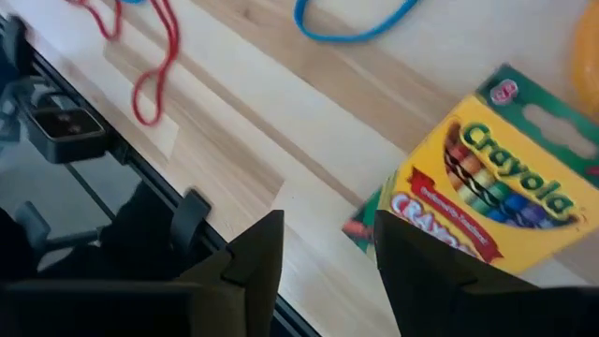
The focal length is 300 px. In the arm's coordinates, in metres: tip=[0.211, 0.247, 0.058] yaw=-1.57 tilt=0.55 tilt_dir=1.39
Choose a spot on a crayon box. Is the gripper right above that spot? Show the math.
Crayon box: pixel (487, 191)
Where the gripper would land: (384, 176)
Gap right in the image: about 0.048 m
Gap up in the image: about 0.004 m
Image right, in the arm's axes = (cos(yaw), sin(yaw)) = (cos(-1.57), sin(-1.57)) = (0.001, -1.000)
Image up, in the arm's axes = (-sin(yaw), cos(yaw)) = (1.000, 0.001)
Move = gap right * image right + gap up * image up = 0.048 * (0.001, -1.000) + 0.004 * (1.000, 0.001) = (0.004, -0.048) m
New position = tip + move = (0.211, 0.247) + (0.004, -0.048) = (0.215, 0.199) m
Length of the move = sqrt(0.004^2 + (-0.048)^2) = 0.048 m
Lined up (within 0.02 m)? 0.048 >= 0.02, so no
